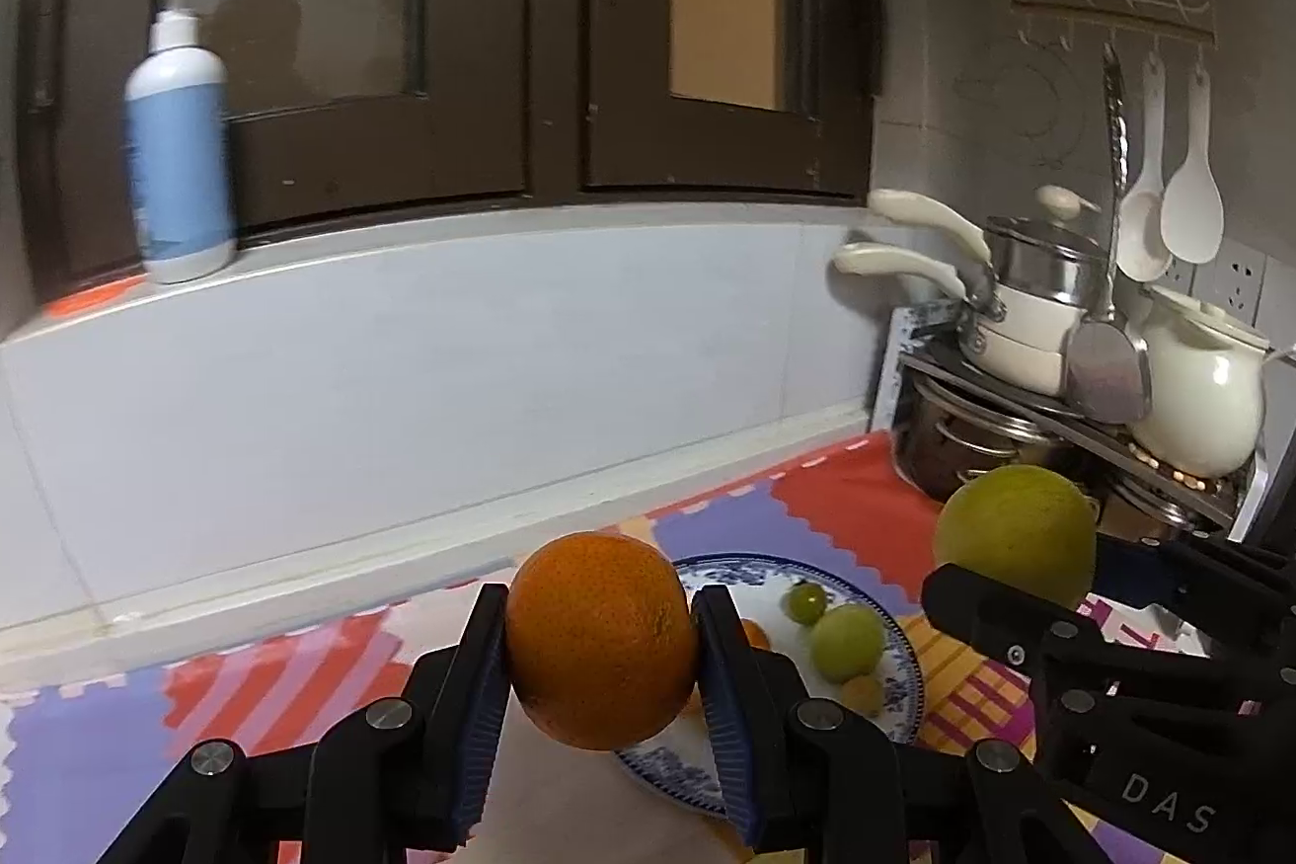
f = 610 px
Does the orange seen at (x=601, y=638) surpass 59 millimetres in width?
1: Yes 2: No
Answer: 2: No
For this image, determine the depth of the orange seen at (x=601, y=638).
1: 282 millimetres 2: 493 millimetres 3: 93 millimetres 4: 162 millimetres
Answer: 3: 93 millimetres
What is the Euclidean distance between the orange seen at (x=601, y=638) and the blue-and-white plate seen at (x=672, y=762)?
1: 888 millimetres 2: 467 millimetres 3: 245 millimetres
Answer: 3: 245 millimetres
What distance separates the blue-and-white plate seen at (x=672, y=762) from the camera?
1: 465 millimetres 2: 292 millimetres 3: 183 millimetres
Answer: 2: 292 millimetres
